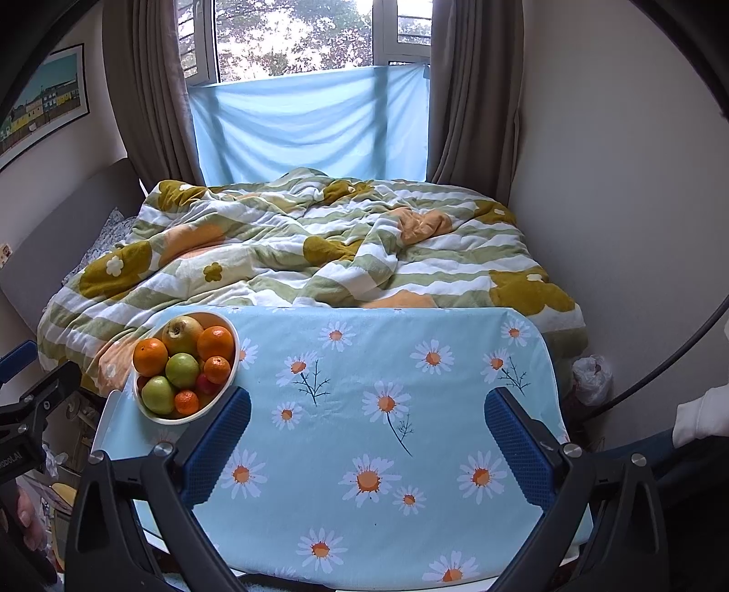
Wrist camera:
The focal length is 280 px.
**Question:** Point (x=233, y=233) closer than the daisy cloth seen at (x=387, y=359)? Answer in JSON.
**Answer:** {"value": false}

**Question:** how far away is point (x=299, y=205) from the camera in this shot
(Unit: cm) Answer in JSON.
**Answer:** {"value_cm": 105.6}

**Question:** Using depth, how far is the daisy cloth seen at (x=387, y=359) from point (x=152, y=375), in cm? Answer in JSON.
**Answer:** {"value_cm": 34.1}

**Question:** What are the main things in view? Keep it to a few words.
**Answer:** Fruit bowl, table, bed, curtains, window, framed picture, gripper arms

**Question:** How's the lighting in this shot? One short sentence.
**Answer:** Daylight comes from the window at the back, which is overexposed in places while the room's corners are dim.

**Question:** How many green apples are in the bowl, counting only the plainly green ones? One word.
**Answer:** Two

